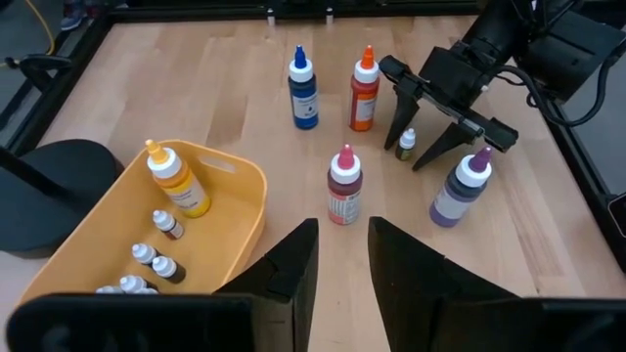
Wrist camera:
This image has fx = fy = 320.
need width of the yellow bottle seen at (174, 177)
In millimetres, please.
33

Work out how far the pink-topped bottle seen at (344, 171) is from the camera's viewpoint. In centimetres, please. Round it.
29

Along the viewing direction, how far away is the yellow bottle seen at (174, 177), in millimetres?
305

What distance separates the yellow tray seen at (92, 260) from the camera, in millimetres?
296

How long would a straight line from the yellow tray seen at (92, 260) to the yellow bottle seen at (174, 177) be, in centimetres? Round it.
11

